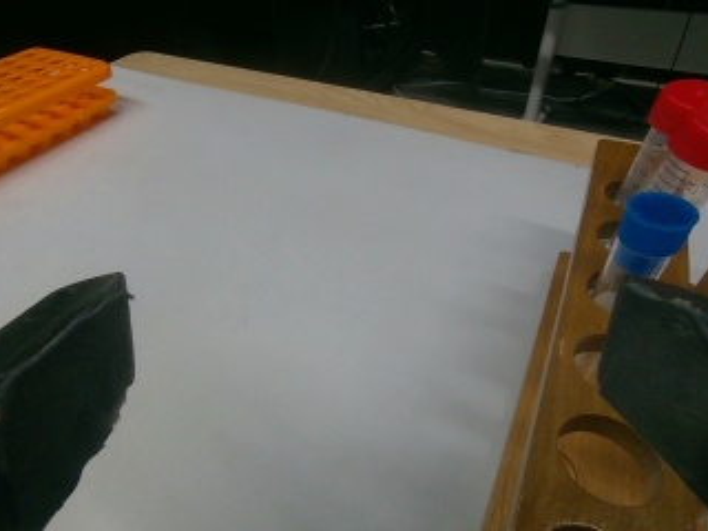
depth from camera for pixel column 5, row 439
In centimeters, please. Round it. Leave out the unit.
5
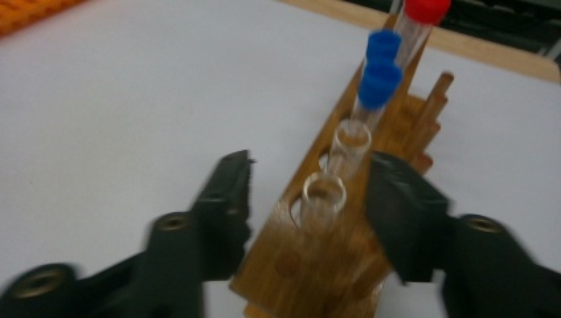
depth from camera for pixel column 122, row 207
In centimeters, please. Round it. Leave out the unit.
22
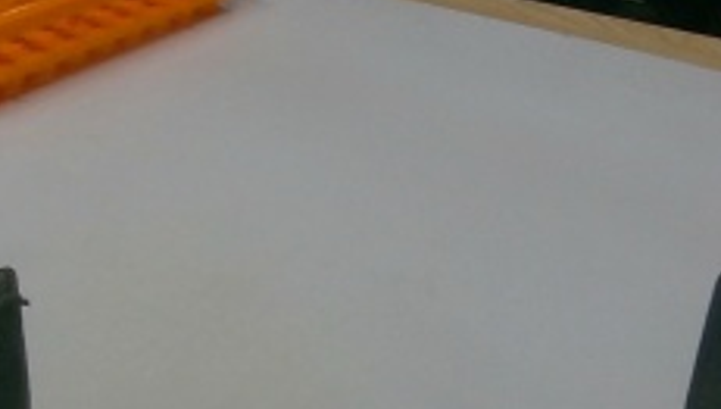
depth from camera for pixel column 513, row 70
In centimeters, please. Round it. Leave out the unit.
40
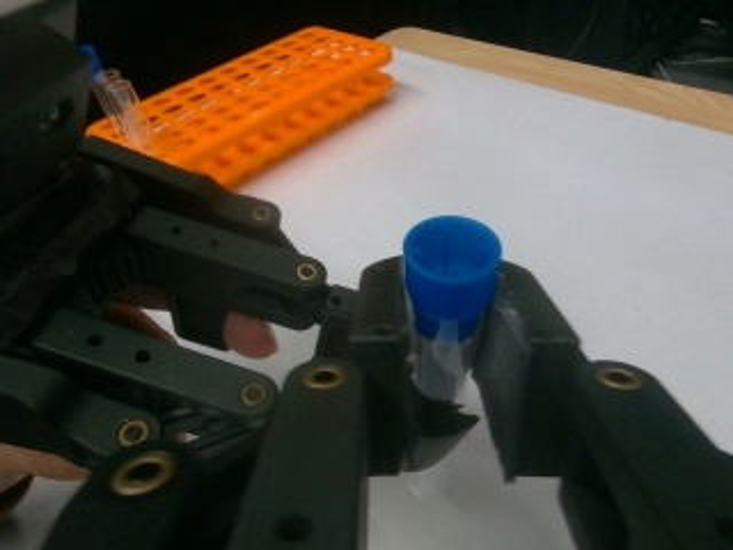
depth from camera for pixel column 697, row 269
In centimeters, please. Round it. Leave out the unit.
26
